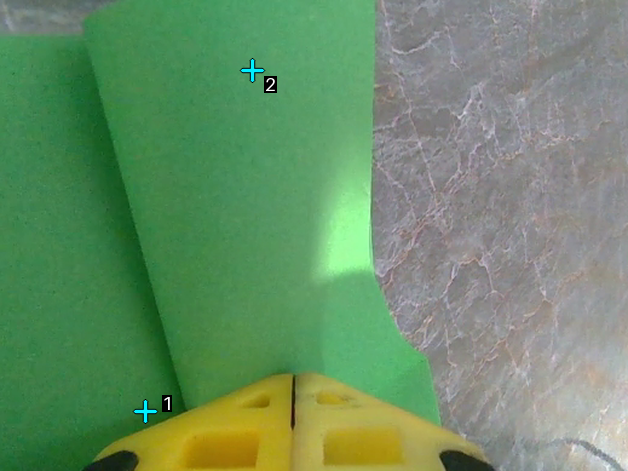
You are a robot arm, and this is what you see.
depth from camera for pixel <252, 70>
76 mm
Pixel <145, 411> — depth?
76 mm
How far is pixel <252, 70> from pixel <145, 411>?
57 mm
